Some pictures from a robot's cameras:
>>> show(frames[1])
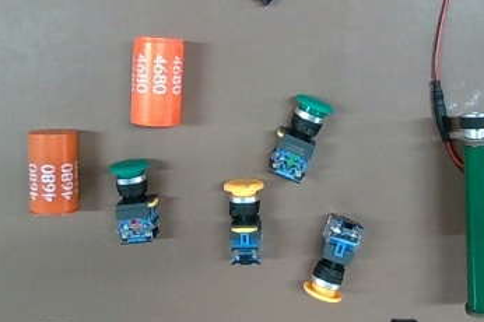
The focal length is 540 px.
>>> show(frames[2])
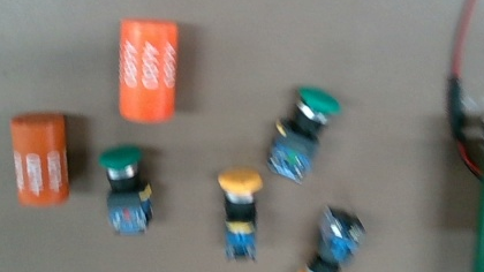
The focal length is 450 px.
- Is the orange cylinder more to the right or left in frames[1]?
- left
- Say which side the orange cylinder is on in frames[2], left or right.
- left
